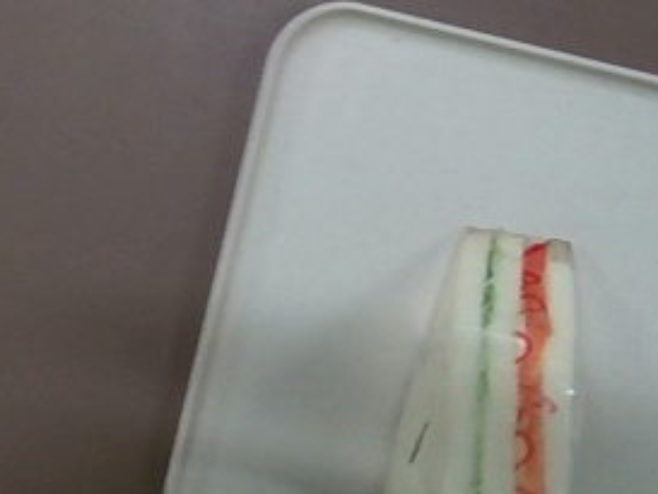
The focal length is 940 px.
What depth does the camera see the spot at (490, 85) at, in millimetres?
Around 418 mm.
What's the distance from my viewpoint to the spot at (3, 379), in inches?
17.2 in, roughly.
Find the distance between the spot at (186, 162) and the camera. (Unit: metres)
About 0.424 m from the camera.
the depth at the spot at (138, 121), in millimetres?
It's roughly 422 mm from the lens.
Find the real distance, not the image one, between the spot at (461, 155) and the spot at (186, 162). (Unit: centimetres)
I get 12.4 cm.
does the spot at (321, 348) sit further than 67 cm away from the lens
No.
